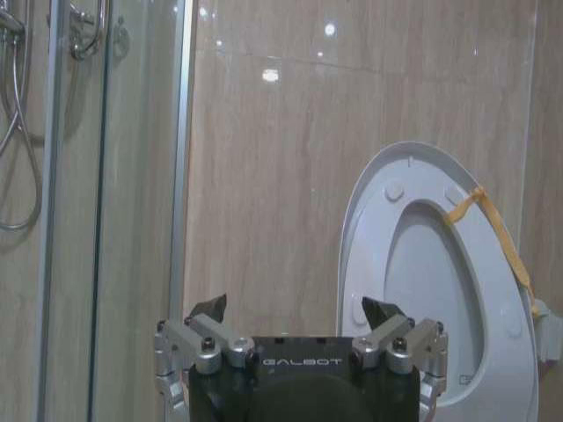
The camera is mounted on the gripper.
Query: Distance from the spot at pixel (555, 334) to the lid @ (370, 189), in mm? No need to be exact.
Result: ~609 mm
Query: How much distance separates the camera from the lid @ (370, 189), in mm? No need to be exact.
Result: I'd say 621 mm.
Query: Estimate how far the spot at pixel (169, 311) lies from the spot at pixel (484, 41) in the physical scene. (Unit: mm) No need to be exact.
Result: About 1157 mm, straight-line.
